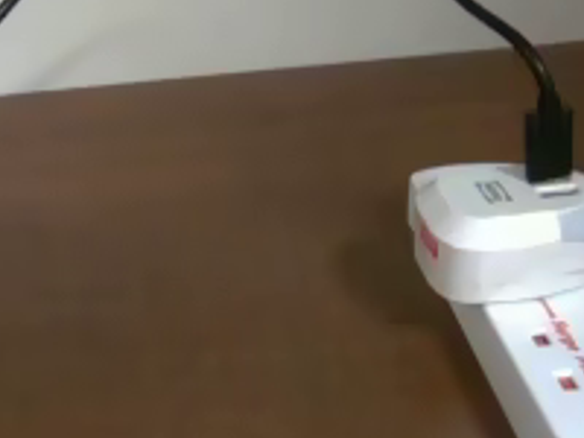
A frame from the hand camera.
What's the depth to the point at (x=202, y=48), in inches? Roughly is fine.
24 in
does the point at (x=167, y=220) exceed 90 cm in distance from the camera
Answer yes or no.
no
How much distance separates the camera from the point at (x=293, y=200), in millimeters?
481 mm
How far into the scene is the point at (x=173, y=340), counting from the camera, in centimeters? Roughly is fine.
39 cm
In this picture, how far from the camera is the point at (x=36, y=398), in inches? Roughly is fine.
14 in
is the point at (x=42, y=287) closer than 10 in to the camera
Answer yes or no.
no
